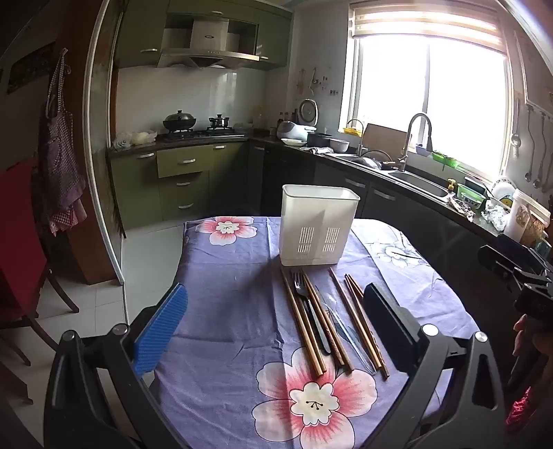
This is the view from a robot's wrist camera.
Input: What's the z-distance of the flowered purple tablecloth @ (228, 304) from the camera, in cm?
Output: 33.8 centimetres
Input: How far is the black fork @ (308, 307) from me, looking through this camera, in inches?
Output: 13.4 inches
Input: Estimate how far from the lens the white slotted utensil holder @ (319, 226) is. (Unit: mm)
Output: 396 millimetres
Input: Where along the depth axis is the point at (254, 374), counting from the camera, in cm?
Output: 23.2 centimetres
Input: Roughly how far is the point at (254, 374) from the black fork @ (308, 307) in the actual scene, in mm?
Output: 150 millimetres
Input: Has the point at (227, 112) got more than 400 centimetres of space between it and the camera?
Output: no
